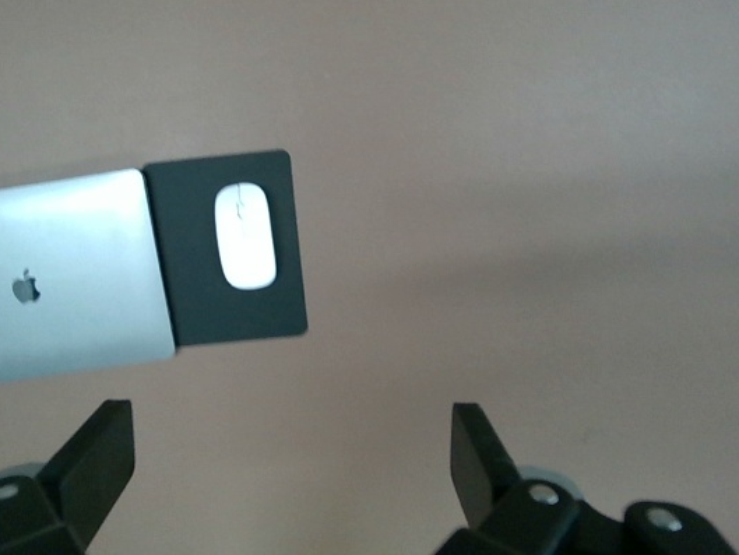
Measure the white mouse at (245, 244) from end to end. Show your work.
Real span ≈ 11.6 cm
Edges: (237, 184), (251, 289)
Span in pixels = √((251 − 237)² + (289 − 184)²) = 106 px
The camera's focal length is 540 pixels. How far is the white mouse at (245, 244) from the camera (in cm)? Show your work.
Depth = focal length × real span / span in pixels = 540 × 11.6 / 106 = 59.1 cm
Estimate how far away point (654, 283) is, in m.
0.61
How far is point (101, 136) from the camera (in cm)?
58.6
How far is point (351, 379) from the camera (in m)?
0.62
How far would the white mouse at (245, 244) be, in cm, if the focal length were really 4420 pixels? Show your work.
Depth = focal length × real span / span in pixels = 4420 × 11.6 / 106 = 483.7 cm
